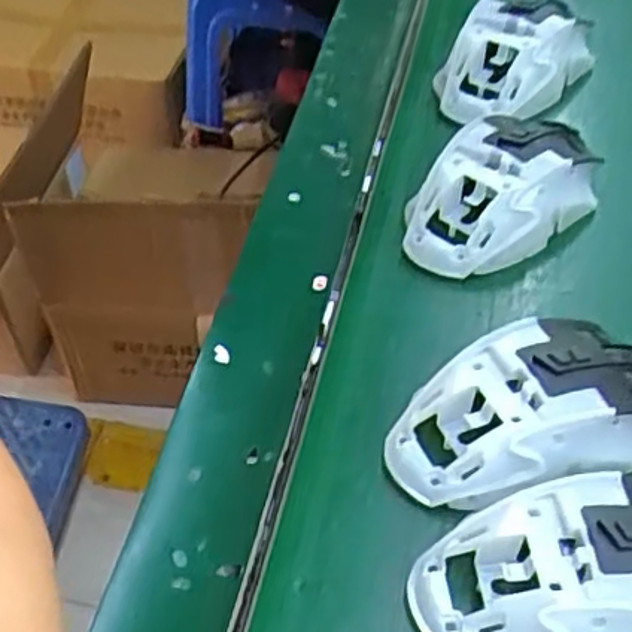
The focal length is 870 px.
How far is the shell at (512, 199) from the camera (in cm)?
42.6
